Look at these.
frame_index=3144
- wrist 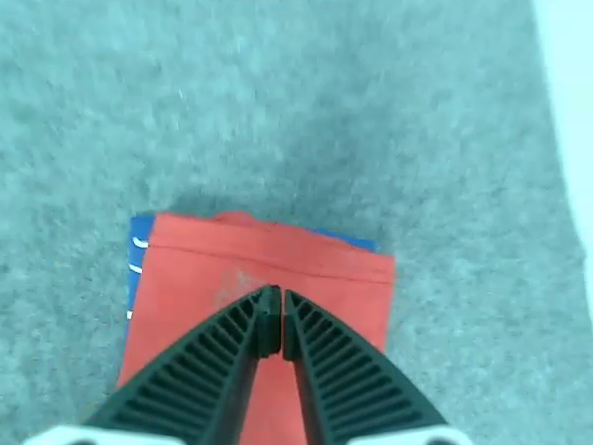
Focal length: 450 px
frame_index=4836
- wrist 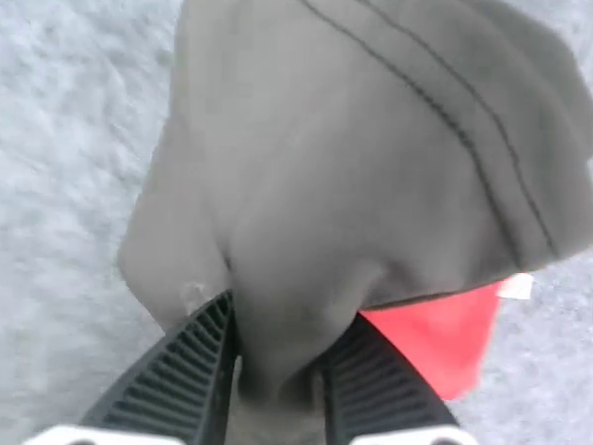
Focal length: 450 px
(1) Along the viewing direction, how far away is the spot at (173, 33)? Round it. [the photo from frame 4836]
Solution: About 0.24 meters.
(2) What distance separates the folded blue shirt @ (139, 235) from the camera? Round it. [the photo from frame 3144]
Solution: About 0.24 meters.
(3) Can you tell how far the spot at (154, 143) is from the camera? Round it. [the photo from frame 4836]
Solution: About 0.25 meters.
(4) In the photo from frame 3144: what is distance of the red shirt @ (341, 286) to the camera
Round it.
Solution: About 0.25 meters.
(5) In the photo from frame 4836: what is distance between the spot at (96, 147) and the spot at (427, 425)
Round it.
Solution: About 0.22 meters.
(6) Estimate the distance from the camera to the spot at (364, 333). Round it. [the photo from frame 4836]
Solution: About 0.11 meters.
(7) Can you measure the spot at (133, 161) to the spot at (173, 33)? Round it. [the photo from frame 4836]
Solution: About 0.07 meters.
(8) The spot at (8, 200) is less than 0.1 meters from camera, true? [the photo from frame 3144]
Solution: No.
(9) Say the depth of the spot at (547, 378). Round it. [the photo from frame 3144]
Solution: About 0.32 meters.
